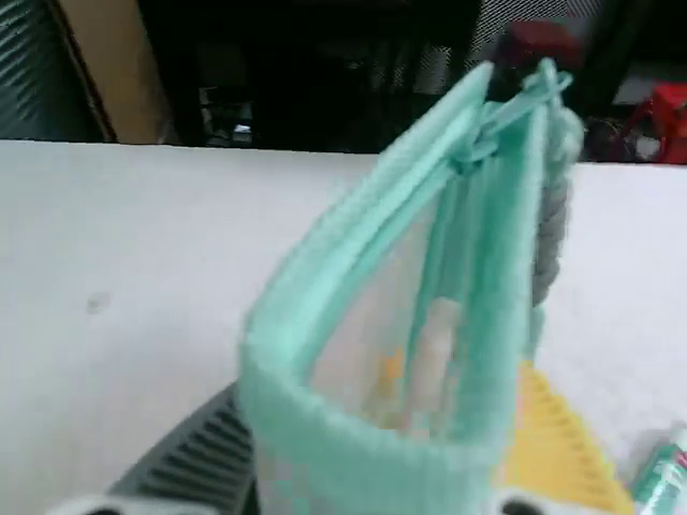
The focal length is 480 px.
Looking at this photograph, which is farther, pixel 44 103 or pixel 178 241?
pixel 44 103

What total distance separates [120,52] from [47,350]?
103.9 centimetres

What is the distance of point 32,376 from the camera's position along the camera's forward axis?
284mm

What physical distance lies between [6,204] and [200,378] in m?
0.25

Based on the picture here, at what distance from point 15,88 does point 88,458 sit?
799mm

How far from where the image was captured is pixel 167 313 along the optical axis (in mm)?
325

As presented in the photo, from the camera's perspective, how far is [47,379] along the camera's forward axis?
28.3cm

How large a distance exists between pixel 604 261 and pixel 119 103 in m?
1.04

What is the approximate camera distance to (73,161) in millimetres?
449

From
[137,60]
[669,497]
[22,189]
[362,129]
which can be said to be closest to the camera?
[669,497]

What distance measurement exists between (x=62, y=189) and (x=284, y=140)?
324mm

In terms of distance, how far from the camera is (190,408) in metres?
0.27

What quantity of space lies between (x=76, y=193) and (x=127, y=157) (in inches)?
2.56

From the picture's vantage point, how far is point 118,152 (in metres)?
0.46

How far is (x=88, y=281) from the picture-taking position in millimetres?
342

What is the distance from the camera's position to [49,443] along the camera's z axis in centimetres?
25.5

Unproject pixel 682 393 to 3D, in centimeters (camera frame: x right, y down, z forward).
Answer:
(21.0, 8.4, 30.2)

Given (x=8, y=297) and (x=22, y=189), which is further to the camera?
(x=22, y=189)

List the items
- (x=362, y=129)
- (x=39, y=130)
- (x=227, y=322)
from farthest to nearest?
(x=39, y=130) > (x=362, y=129) > (x=227, y=322)

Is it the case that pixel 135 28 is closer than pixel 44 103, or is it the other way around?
pixel 44 103

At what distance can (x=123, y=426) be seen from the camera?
26.4 cm

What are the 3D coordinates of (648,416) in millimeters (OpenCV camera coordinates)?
(181, 93, 288)

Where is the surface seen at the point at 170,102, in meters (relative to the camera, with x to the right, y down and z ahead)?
(-0.526, -0.474, 1.469)
